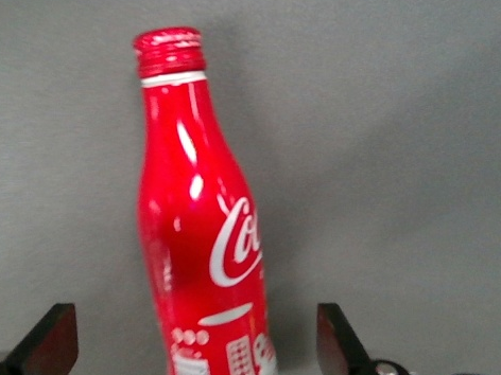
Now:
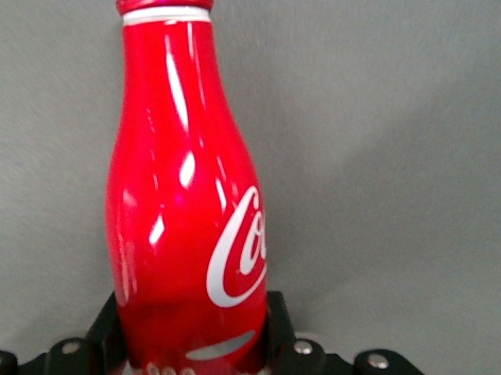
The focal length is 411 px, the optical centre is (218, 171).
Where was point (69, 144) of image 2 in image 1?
[99, 155]
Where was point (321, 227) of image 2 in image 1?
[305, 215]
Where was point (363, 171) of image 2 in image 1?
[339, 168]
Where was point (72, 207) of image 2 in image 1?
[103, 204]
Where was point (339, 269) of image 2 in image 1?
[322, 250]
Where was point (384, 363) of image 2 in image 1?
on the gripper
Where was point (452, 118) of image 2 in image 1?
[412, 122]
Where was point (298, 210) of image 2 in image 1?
[286, 202]
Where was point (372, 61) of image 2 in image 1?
[342, 78]
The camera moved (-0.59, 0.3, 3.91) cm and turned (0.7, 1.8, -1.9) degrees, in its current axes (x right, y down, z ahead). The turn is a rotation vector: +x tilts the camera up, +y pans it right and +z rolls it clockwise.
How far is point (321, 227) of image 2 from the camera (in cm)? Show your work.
Match in image 1: (305, 215)
Lens distortion: small
Without the rotation = (305, 215) rotated by (-0.7, -1.8, 1.9) degrees = (290, 222)
Shift in x = 290 - 321 = -31 px
Pixels from centre = 290 - 218 = 72 px
Depth = (focal length * move right - pixels from centre * move ahead) / shift = (411 * (-0.59) - 72 * 3.91) / (-31) = (-242.49 - 281.52) / (-31) = -524.01 / (-31) = 16.9 cm
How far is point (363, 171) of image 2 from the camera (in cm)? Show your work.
Match in image 1: (339, 168)
Lens distortion: small
Without the rotation = (339, 168) rotated by (-0.7, -1.8, 1.9) degrees = (325, 177)
Shift in x = 325 - 363 = -38 px
Pixels from centre = 325 - 218 = 107 px
Depth = (focal length * move right - pixels from centre * move ahead) / shift = (411 * (-0.59) - 107 * 3.91) / (-38) = (-242.49 - 418.37) / (-38) = -660.86 / (-38) = 17.4 cm
